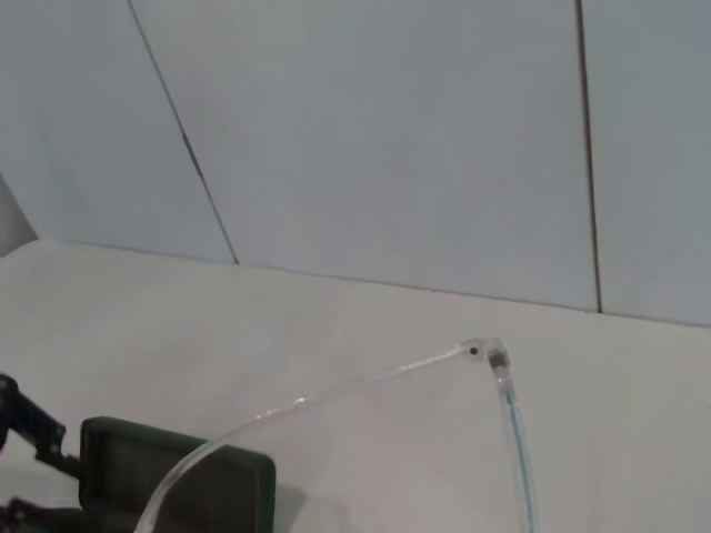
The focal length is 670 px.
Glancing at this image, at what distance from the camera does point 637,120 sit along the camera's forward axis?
46.2cm

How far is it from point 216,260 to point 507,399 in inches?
16.70

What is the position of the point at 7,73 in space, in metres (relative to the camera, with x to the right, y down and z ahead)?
(-0.396, -0.217, 0.756)

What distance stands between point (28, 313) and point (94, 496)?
39.7 cm

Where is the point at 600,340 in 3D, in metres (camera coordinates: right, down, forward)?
(0.194, 0.059, 0.553)

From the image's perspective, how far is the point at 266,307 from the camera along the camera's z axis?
70.5cm

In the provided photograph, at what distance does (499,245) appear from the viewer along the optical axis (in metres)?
0.582

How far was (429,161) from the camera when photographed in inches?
21.77

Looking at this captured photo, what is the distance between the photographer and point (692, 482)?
420 mm

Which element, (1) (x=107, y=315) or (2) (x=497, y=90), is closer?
(2) (x=497, y=90)

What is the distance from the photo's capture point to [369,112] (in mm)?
551

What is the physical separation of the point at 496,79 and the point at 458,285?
215 mm

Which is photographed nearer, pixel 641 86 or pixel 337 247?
pixel 641 86

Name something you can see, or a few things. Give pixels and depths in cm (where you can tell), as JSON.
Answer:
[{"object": "tiled wall", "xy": [390, 144], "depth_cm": 56.1}, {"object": "clear glasses", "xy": [489, 355]}, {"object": "case", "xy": [168, 479]}]

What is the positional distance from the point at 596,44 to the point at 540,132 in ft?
0.243

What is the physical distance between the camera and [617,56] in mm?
442

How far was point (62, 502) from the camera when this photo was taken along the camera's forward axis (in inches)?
20.83
